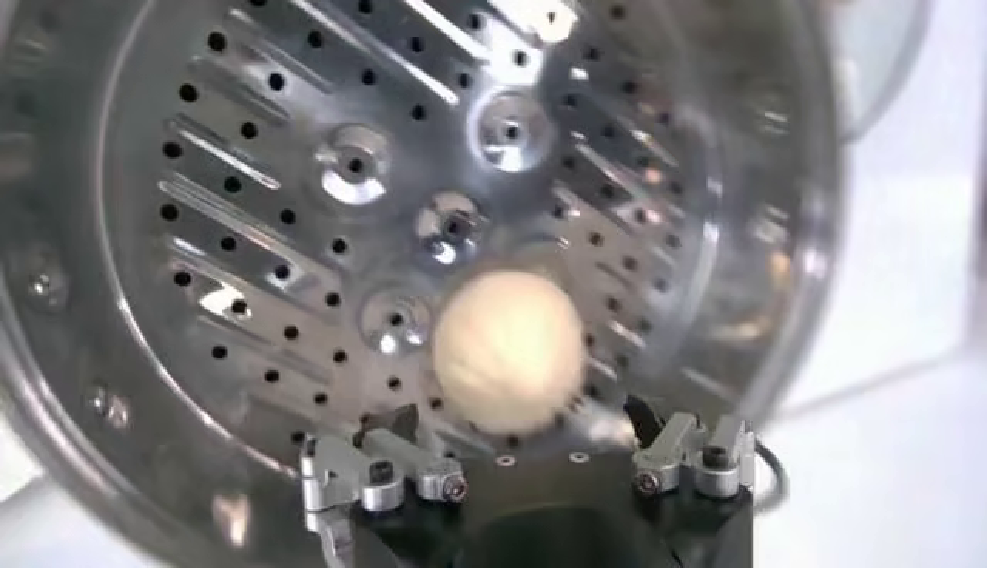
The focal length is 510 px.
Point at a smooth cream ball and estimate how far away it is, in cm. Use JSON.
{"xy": [508, 354], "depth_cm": 20.9}
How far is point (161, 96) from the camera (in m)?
0.195
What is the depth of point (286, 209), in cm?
22.0
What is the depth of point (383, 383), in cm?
25.1
